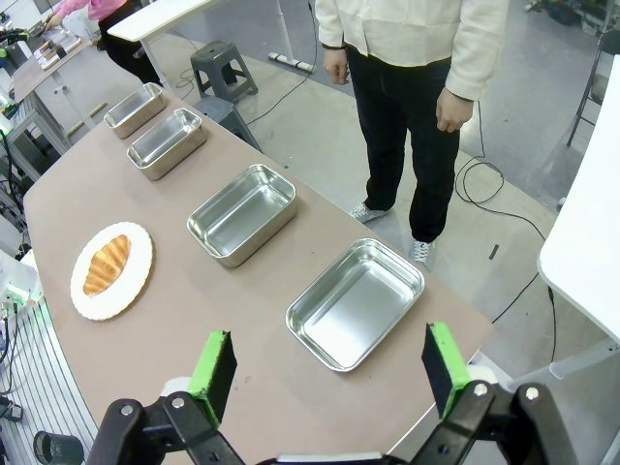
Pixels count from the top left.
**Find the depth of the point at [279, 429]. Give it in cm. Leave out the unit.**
44.8

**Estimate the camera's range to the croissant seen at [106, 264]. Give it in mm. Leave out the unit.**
608

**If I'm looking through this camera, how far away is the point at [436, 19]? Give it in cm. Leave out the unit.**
62.2

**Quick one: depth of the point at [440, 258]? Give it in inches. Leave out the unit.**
58.5

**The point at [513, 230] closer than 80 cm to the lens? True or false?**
false

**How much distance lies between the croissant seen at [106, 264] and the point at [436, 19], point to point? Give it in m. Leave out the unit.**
0.856

